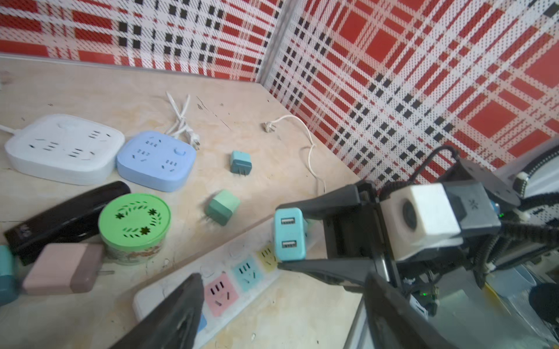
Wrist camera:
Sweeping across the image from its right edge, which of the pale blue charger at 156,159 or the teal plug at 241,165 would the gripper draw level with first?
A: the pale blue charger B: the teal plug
B

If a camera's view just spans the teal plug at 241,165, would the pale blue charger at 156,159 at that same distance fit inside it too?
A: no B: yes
A

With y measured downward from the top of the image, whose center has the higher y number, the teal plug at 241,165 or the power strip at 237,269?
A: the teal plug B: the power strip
B

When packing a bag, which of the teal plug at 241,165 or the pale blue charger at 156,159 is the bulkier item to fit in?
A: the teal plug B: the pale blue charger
B

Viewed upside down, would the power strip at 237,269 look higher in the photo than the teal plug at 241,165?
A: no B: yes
B

